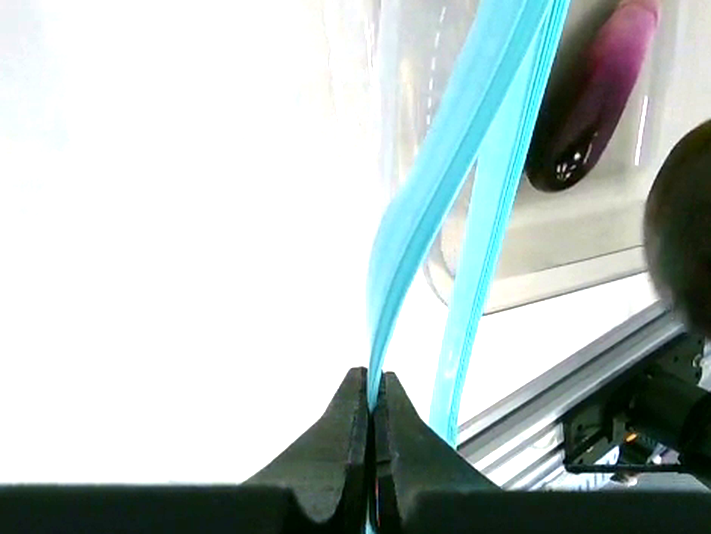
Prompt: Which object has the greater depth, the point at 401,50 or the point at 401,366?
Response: The point at 401,366

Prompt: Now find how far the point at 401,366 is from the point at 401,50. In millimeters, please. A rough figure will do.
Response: 197mm

